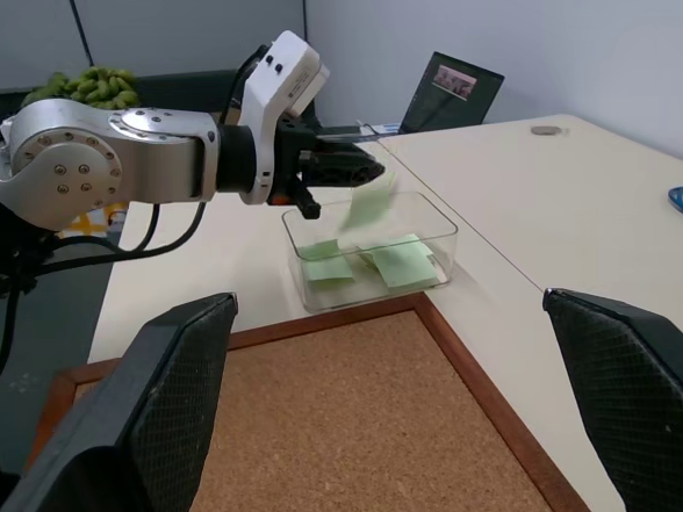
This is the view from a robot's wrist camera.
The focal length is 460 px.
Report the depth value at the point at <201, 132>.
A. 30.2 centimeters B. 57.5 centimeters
A.
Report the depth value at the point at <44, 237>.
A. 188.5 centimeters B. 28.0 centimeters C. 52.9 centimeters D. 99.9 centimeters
B.
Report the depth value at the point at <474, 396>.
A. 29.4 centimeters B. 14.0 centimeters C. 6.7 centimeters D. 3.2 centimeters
A.
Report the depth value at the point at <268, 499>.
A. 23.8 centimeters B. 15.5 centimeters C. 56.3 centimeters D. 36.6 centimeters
A.
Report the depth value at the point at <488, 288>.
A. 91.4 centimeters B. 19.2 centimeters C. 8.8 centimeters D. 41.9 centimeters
D.
